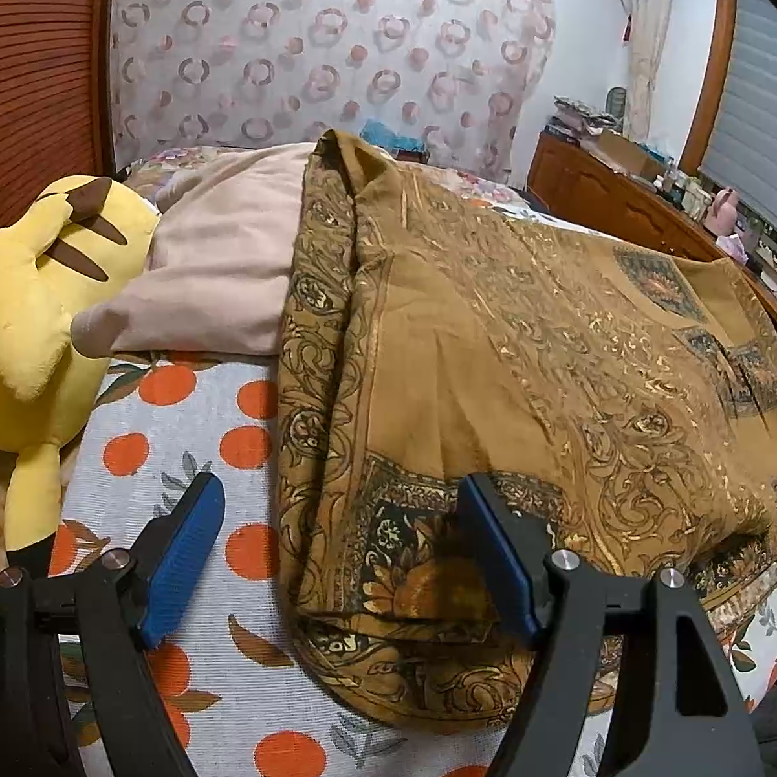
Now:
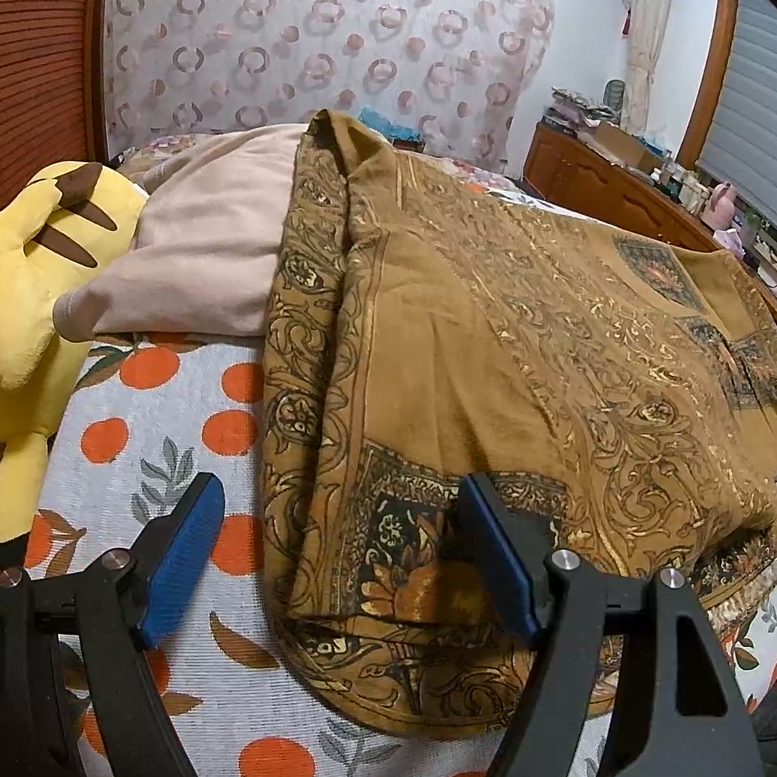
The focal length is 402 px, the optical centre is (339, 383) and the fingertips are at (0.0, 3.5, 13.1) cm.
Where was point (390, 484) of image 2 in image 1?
[388, 492]
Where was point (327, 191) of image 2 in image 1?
[335, 212]
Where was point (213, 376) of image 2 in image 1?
[228, 393]
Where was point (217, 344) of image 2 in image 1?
[232, 363]
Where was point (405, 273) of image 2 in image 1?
[410, 293]
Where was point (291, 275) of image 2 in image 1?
[302, 297]
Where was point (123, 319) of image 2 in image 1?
[141, 338]
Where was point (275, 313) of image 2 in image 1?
[287, 334]
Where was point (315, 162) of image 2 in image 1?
[323, 182]
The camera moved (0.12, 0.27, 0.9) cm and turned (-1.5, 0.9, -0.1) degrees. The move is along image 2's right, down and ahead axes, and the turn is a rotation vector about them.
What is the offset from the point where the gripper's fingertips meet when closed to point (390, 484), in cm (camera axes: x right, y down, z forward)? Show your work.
In image 1: (388, 492)
Lens distortion: small
Corrected for the turn = (388, 492) rotated by (1.5, -0.9, 0.1) degrees = (381, 481)
Shift in x = 381 - 390 = -9 px, too small to triangulate
Estimated depth ~ 10.5 cm
Right of the camera = (x - centre x) * depth / focal length = (390 - 339) * 10.5 / 402 = 1.3 cm
Down from the camera = (y - centre y) * depth / focal length = (484 - 383) * 10.5 / 402 = 2.6 cm
From the fingertips = (right, down, depth) - fingertips = (1.3, 2.6, 10.5) - (0.0, 3.5, 13.1) = (1.3, -0.9, -2.6) cm
Would closing now pinch that exact spot? maybe
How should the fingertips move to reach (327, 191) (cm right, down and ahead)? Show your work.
In image 1: (335, 212)
Lens distortion: too large to triangulate
Estimated depth ~ 20.0 cm
Right of the camera ~ -0.6 cm
Down from the camera ~ -10.4 cm
From the fingertips = (right, down, depth) - fingertips = (-0.6, -10.4, 20.0) - (0.0, 3.5, 13.1) = (-0.6, -13.9, 6.9) cm
Would closing now pinch that exact spot? no
